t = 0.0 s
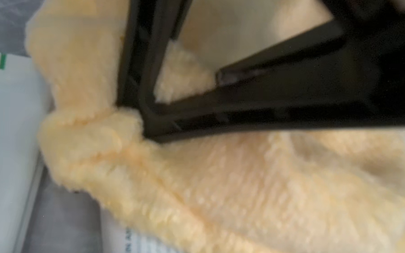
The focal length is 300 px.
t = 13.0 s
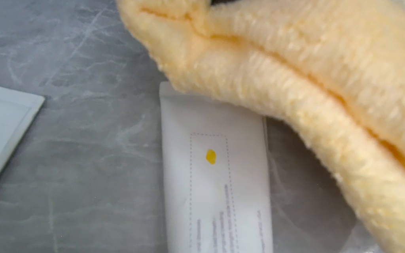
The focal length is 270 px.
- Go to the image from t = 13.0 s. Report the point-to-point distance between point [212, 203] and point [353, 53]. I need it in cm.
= 6.6
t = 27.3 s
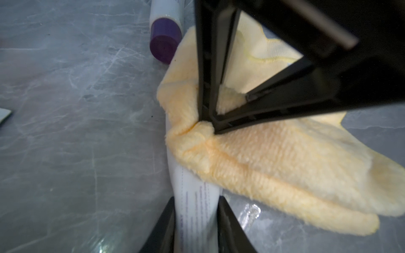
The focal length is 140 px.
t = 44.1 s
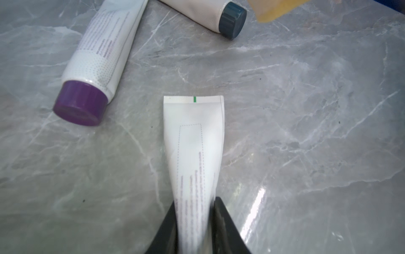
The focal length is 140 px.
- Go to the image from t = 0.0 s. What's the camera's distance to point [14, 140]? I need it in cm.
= 9.4
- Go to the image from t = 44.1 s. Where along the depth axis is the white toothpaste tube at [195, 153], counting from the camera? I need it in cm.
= 9.5
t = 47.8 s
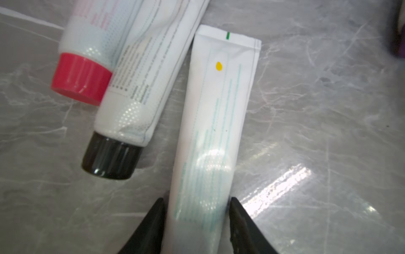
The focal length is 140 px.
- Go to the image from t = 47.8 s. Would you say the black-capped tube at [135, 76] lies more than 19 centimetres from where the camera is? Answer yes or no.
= no
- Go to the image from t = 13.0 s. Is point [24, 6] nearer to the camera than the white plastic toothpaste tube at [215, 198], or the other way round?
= white plastic toothpaste tube at [215, 198]
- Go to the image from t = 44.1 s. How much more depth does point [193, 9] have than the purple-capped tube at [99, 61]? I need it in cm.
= 5.1
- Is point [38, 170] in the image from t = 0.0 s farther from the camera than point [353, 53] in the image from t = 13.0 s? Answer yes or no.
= yes
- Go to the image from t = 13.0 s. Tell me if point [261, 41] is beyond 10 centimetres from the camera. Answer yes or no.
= no
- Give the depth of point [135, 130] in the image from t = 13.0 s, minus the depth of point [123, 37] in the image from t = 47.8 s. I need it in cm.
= 3.8
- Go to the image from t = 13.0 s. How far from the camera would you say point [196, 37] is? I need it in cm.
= 8.7
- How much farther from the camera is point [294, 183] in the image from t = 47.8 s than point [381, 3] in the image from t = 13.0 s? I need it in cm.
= 3.4
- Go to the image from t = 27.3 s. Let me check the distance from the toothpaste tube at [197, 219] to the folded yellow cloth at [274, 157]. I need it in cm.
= 5.3
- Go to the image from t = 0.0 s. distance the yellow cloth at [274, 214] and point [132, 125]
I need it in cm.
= 4.0
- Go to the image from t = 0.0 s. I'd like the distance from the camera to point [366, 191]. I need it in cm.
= 8.4
